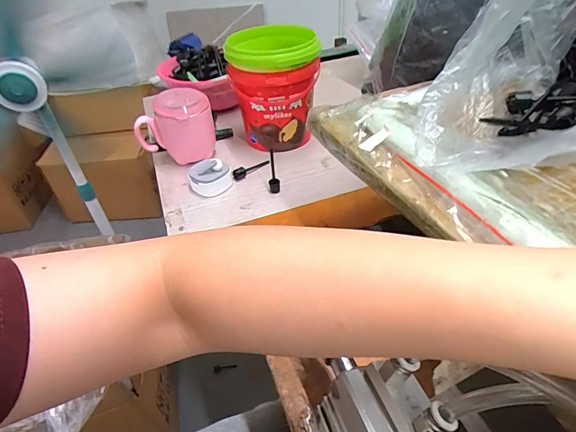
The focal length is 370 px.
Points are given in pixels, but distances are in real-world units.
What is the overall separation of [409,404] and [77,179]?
111.0 centimetres

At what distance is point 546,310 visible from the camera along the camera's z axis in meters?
0.120

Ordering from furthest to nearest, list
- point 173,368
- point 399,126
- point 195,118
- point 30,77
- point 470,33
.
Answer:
1. point 173,368
2. point 30,77
3. point 195,118
4. point 399,126
5. point 470,33

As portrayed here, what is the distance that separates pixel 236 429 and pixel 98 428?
0.374 m

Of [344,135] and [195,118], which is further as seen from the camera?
[195,118]

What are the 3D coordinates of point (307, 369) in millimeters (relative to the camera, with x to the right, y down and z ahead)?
(16, 127, 310)

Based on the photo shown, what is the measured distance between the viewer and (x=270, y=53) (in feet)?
1.589

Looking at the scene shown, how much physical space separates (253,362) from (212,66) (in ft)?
2.633

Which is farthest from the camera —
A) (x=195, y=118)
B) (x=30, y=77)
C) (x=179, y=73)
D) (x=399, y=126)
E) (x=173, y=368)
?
(x=173, y=368)

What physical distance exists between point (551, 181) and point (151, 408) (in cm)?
84.4

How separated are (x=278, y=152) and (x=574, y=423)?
464 millimetres

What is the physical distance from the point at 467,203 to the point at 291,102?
35.3 centimetres

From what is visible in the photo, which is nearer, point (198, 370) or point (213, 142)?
point (213, 142)

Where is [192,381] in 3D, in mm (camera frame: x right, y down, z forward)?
(-271, 468, 1059)

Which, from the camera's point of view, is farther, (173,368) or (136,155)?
(136,155)

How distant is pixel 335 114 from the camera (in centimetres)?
35.7

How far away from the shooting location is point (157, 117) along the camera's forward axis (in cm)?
51.9

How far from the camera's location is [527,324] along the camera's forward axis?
12.1 cm

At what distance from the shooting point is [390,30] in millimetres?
441

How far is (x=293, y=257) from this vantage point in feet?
0.553

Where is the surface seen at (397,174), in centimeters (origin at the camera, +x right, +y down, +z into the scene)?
(8.1, -3.1, 27.8)

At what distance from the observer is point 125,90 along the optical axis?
1180 mm

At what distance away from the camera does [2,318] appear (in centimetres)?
14.8
